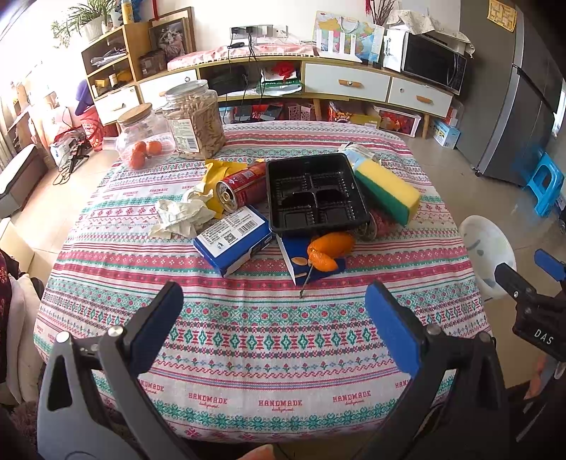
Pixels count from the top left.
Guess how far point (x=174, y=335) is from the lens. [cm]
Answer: Approximately 19.8 centimeters.
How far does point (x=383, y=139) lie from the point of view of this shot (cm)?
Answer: Approximately 45.5 centimeters.
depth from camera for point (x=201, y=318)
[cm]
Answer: Approximately 21.1 centimeters.
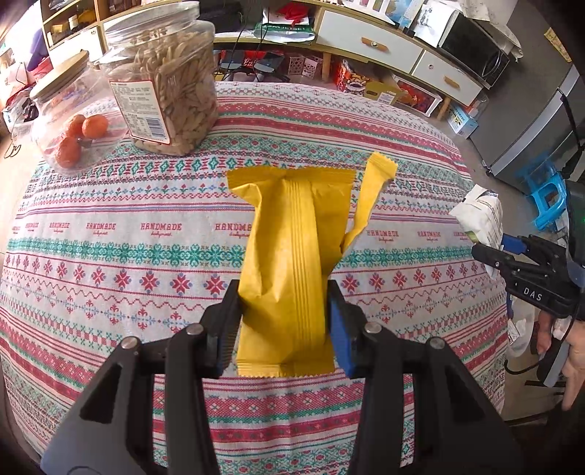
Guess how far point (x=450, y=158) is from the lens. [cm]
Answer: Approximately 30.0 centimeters.
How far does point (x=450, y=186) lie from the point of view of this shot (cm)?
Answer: Approximately 26.4 centimeters.
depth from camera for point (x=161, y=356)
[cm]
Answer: Approximately 6.3 centimeters.
